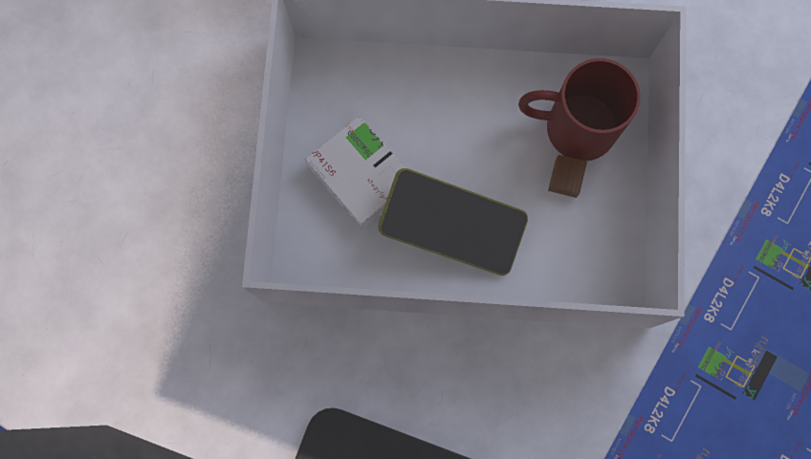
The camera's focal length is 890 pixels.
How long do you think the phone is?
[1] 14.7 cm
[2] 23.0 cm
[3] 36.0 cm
1

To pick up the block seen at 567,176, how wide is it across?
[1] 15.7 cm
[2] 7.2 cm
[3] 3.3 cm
3

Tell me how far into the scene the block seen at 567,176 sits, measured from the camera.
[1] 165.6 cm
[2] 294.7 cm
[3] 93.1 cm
3

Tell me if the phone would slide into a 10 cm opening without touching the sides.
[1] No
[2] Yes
2

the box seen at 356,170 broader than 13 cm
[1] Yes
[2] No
2

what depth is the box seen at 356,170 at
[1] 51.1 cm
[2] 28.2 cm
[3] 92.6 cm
3

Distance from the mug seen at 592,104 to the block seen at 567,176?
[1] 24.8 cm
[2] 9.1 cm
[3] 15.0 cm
2

